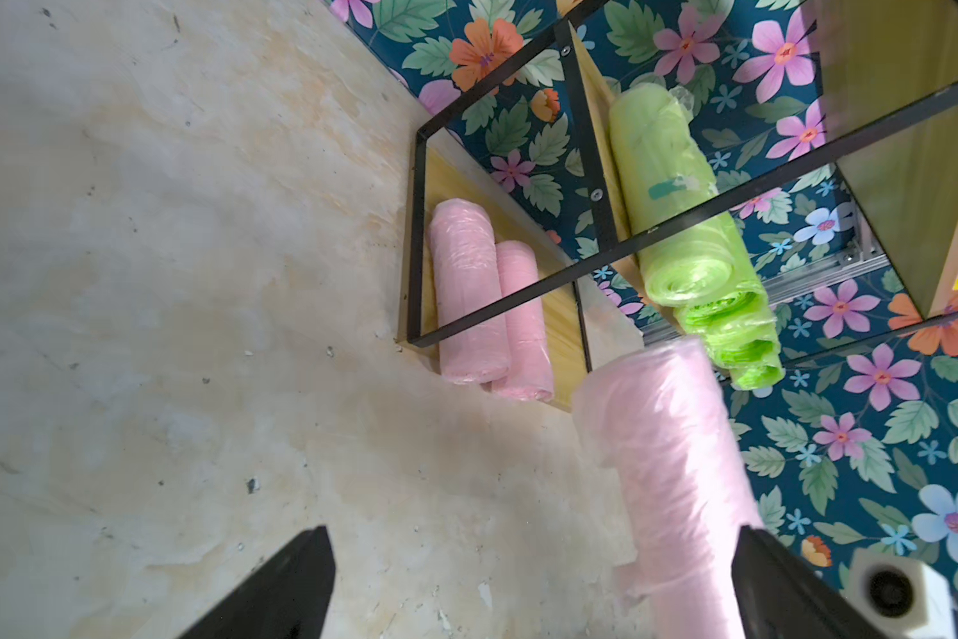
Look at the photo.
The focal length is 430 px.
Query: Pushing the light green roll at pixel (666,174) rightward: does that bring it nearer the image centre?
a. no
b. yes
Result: a. no
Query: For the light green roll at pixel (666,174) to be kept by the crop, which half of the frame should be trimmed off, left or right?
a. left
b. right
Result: a. left
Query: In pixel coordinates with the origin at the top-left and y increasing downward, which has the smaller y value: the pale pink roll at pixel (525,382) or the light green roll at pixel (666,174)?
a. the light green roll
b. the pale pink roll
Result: a. the light green roll
